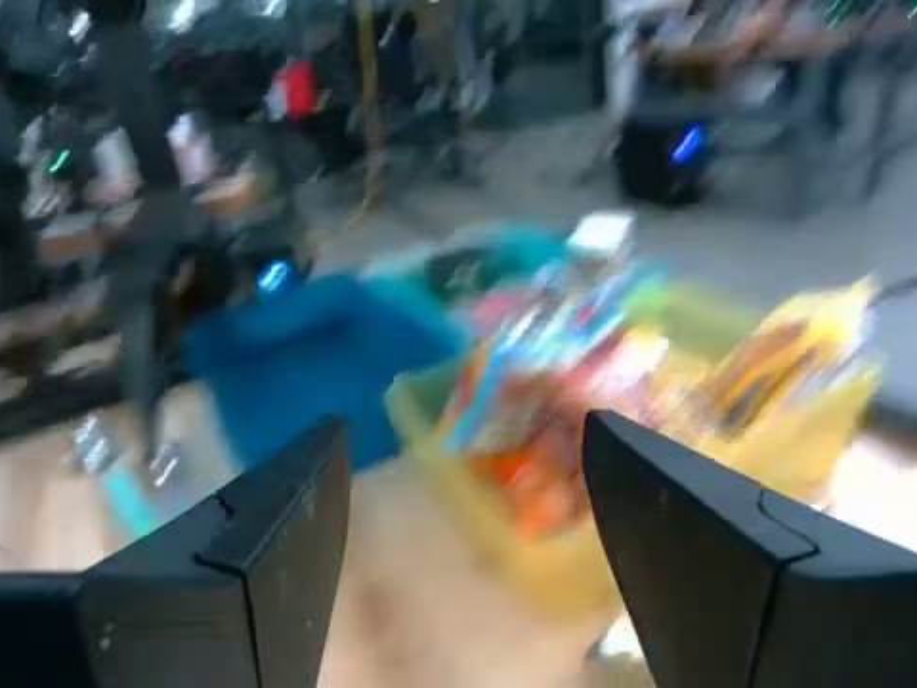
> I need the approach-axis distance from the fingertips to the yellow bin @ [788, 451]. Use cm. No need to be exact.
21 centimeters along the approach axis.
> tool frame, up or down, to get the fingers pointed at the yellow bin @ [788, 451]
It's down.
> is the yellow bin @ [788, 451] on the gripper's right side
yes
